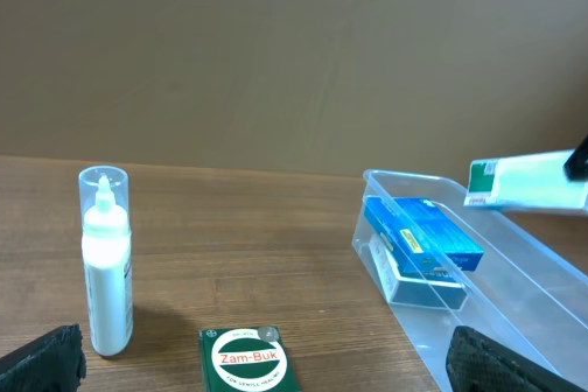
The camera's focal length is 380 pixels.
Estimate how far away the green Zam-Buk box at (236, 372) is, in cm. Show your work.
Real size ≈ 6.4 cm
Edge pixels: (203, 376), (291, 368)
Size in pixels = √((291 − 203)² + (376 − 368)²) = 88 px
Depth = focal length × real size ÷ size in pixels = 380 × 6.4 ÷ 88 = 27.6 cm
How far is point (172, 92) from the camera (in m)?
0.545
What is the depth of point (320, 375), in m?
0.307
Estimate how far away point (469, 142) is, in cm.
72.0
